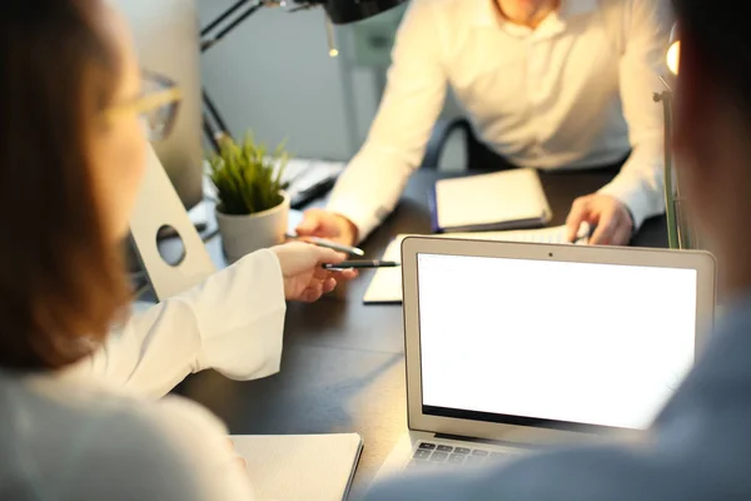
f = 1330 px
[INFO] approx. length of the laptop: 0.32 metres.
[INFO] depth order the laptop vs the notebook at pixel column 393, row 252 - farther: The notebook.
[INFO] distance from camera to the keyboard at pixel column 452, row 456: 1.38 metres.
